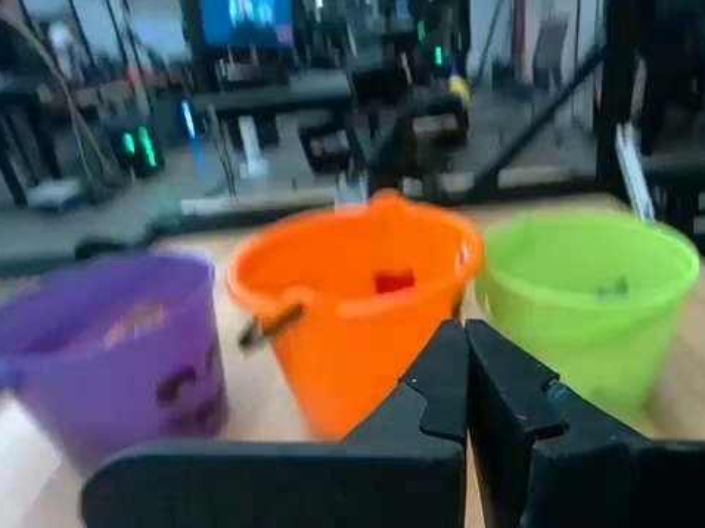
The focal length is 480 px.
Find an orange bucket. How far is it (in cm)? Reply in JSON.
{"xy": [351, 306], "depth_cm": 25.5}
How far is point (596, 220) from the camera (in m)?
0.391
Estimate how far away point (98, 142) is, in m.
4.034
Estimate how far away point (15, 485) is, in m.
0.333
